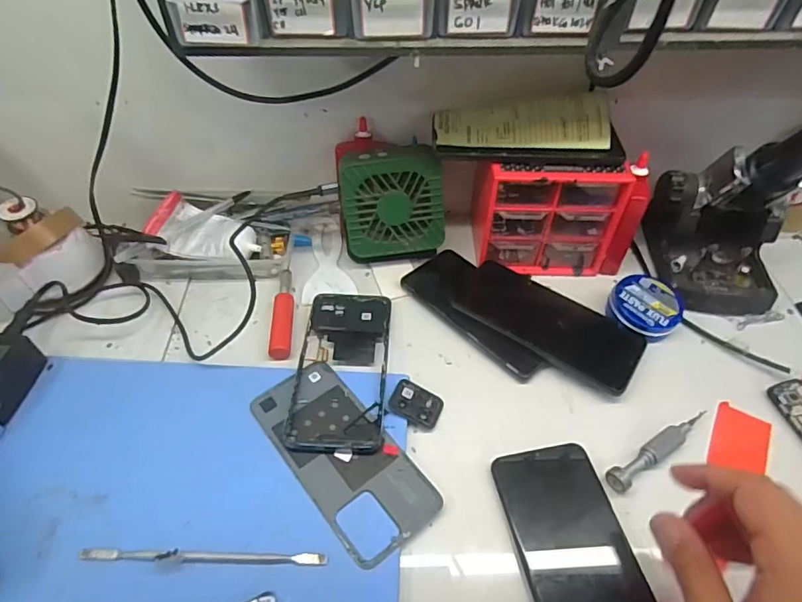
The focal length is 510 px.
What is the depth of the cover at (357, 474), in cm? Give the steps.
Endpoints: (288, 376), (405, 545)
Actual size ≈ 15.7 cm
Size in the image = √((405 − 288)² + (545 − 376)²) = 206 px
Depth = focal length × actual size / size in the image = 510 × 15.7 / 206 = 38.9 cm
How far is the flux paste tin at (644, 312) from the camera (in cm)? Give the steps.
Endpoints: (614, 286), (679, 325)
Actual size ≈ 7.2 cm
Size in the image = √((679 − 614)² + (325 − 286)²) = 76 px
Depth = focal length × actual size / size in the image = 510 × 7.2 / 76 = 48.3 cm
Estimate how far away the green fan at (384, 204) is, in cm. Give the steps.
Endpoints: (391, 145), (391, 260)
Actual size ≈ 11.5 cm
Size in the image = 260 − 145 = 115 px
Depth = focal length × actual size / size in the image = 510 × 11.5 / 115 = 51.0 cm
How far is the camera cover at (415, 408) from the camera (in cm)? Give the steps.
Endpoints: (391, 393), (438, 419)
Actual size ≈ 4.4 cm
Size in the image = √((438 − 391)² + (419 − 393)²) = 54 px
Depth = focal length × actual size / size in the image = 510 × 4.4 / 54 = 41.6 cm
